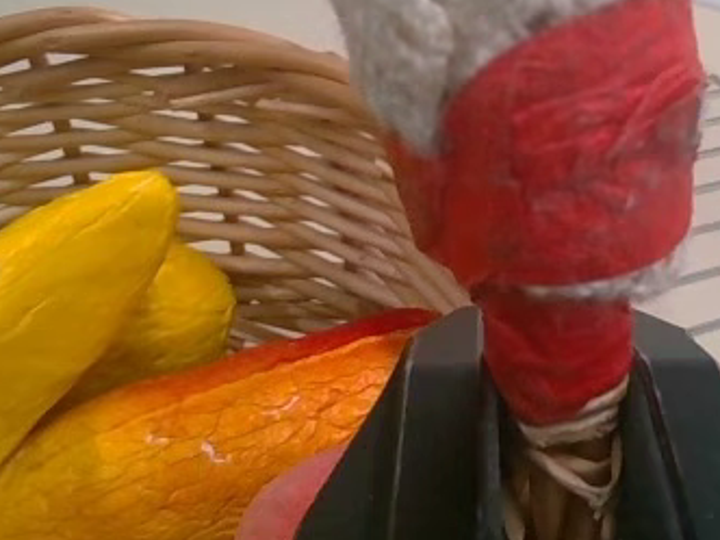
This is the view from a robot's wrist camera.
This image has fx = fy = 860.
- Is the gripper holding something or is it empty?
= Holding something
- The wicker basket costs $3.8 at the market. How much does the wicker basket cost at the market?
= The wicker basket costs $3.8.
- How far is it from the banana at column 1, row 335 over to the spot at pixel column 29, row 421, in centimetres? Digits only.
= 2
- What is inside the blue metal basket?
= The basket is not blue metal but brown and woven, and it has yellow and orange fruit-like objects in it.
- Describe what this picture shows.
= A dark gripper holds a red and whitish object with a brown lower end, in front of a woven basket with yellow and orange fruit-like objects.
